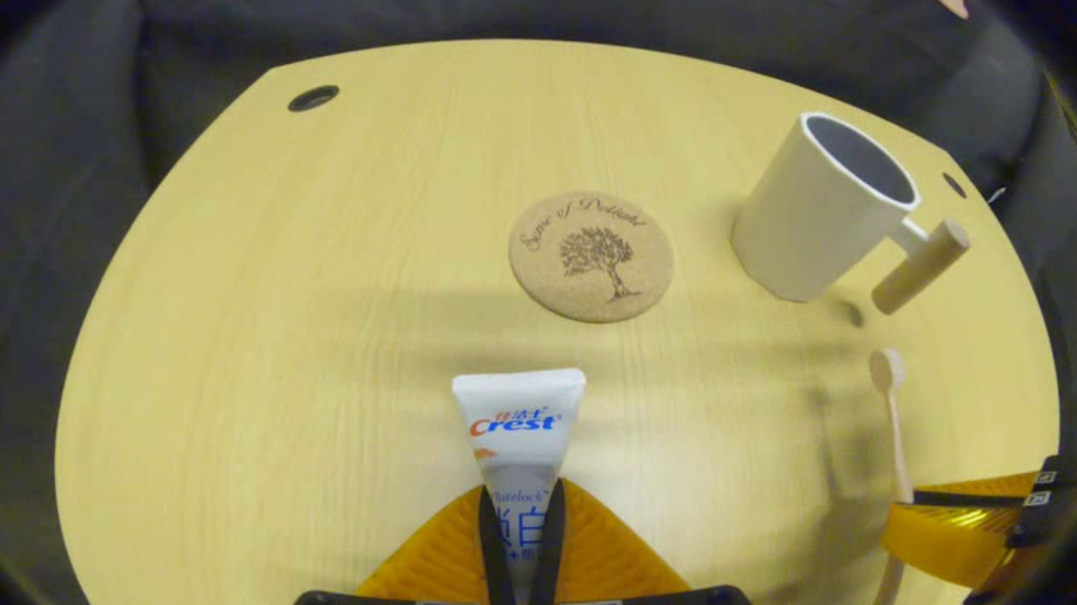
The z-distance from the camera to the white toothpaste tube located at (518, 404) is 6.3 in.
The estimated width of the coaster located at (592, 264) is 3.8 in.
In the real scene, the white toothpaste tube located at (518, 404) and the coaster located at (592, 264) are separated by 4.1 in, point to point.
